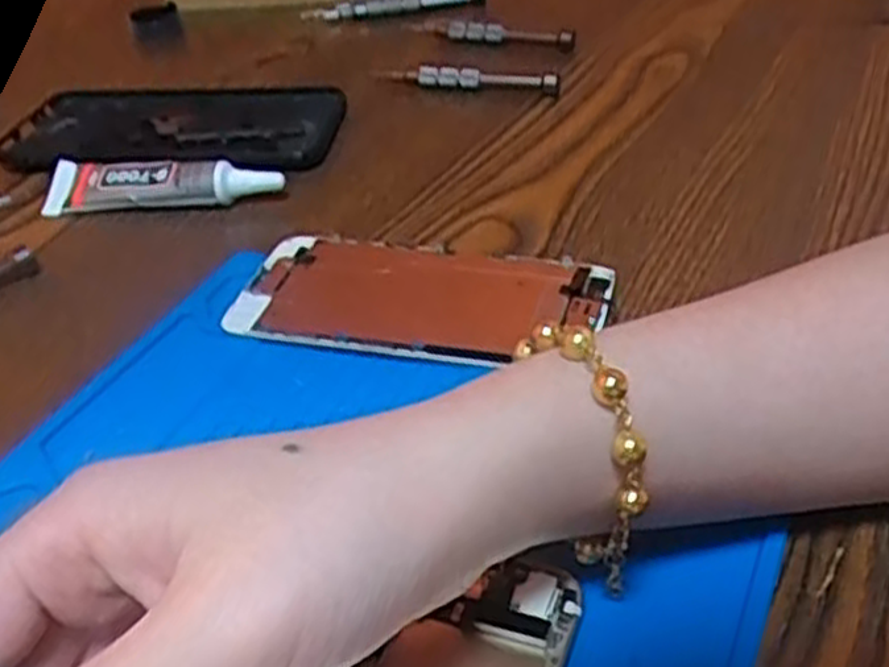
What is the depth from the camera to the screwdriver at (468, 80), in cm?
50.9
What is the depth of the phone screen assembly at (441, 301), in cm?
35.7
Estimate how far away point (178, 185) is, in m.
0.41
